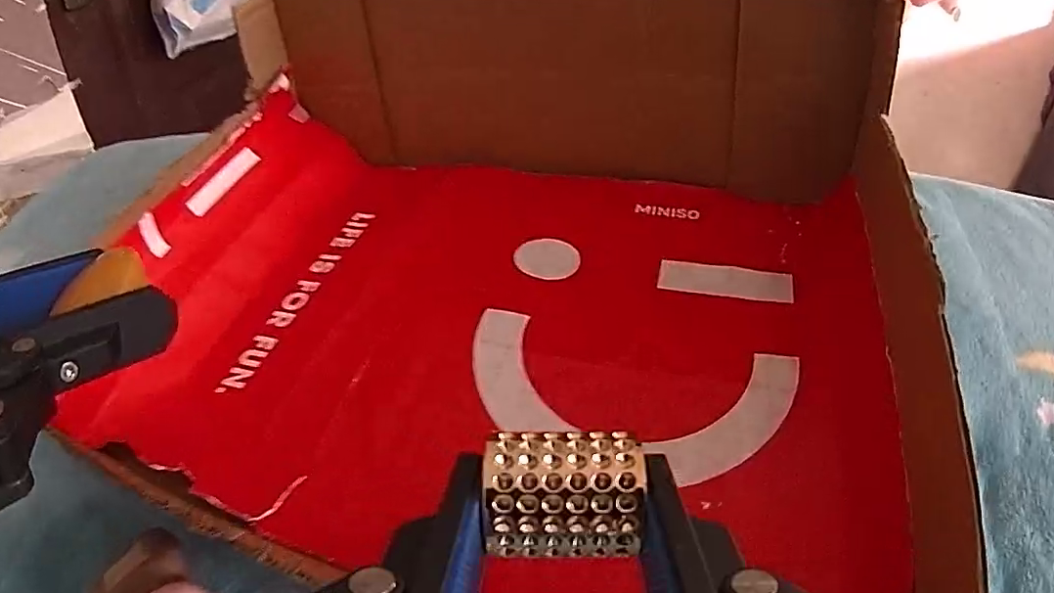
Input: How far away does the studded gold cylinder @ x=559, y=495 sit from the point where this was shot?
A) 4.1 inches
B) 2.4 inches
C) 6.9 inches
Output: A
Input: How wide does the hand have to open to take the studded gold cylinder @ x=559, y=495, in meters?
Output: 0.029 meters
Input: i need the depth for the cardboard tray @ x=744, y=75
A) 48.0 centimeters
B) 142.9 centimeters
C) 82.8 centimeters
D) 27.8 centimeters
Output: D
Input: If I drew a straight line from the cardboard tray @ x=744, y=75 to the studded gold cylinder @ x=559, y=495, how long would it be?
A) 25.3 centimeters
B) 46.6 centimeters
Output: A
